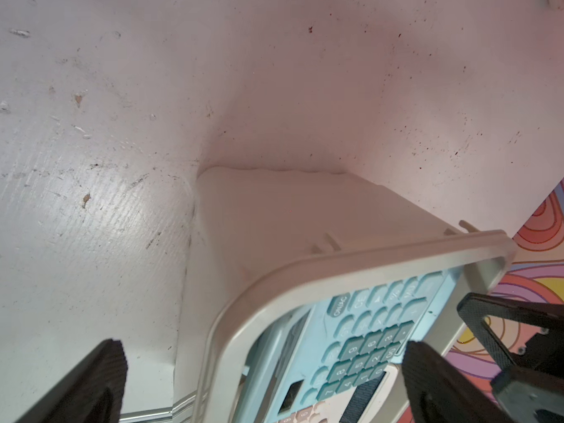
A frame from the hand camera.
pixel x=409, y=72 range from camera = 26.1 cm
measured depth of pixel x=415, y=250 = 13.5 cm
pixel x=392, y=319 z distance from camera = 18.6 cm
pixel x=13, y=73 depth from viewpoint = 14.0 cm
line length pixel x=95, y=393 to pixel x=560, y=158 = 76.5 cm
